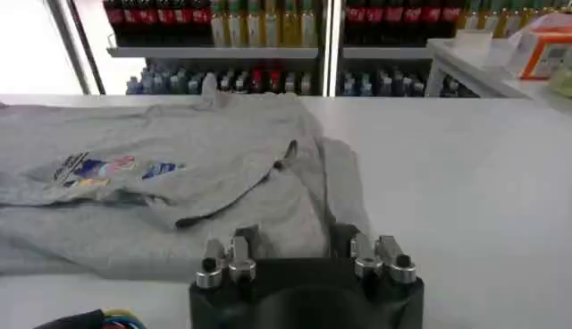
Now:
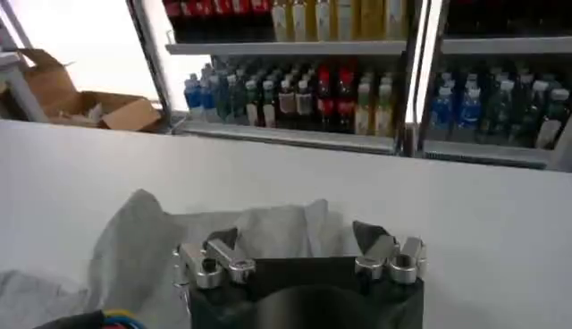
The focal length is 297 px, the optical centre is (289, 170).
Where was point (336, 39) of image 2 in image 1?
[265, 46]
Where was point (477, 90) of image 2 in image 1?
[369, 85]
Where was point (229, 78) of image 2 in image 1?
[171, 78]
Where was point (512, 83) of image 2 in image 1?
[391, 79]
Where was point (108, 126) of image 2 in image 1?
hidden
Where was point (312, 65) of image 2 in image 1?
[244, 69]
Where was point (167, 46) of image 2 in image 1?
[108, 49]
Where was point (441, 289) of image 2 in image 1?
[347, 132]
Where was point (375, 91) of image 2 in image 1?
[298, 87]
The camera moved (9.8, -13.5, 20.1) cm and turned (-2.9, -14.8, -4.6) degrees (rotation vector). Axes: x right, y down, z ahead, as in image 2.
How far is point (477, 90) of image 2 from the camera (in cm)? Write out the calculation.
Same point in image 1: (369, 85)
Lens distortion: small
Without the rotation = (369, 85) rotated by (2.9, 14.8, 4.6) degrees = (470, 68)
Disparity in y = 68 - 90 = -22 px
Pixels from centre = 68 - 170 = -102 px
Depth = (focal length * move down - pixels from centre * move ahead) / disparity = (297 * (-13.5) - (-102) * 20.1) / (-22) = (-4009.5 - (-2050.2)) / (-22) = -1959.3 / (-22) = 89.1 cm
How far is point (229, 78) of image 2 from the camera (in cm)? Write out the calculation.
Same point in image 1: (171, 78)
Lens distortion: small
Without the rotation = (171, 78) rotated by (2.9, 14.8, 4.6) degrees = (260, 62)
Disparity in x = 260 - 229 = 31 px
Pixels from centre = 260 - 289 = -29 px
Depth = (focal length * move right - pixels from centre * move ahead) / disparity = (297 * 9.8 - (-29) * 20.1) / 31 = (2910.6 - (-582.9)) / 31 = 3493.5 / 31 = 112.7 cm
